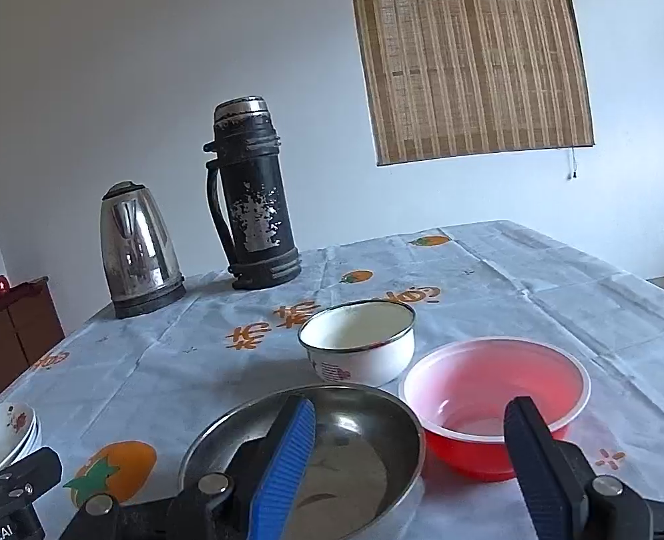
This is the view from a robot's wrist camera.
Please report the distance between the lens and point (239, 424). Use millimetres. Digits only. 234
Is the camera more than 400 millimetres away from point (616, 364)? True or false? False.
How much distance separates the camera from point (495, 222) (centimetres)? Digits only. 88.2
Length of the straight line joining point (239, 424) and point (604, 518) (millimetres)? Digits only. 215
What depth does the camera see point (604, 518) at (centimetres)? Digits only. 5.4
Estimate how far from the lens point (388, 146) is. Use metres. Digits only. 1.943
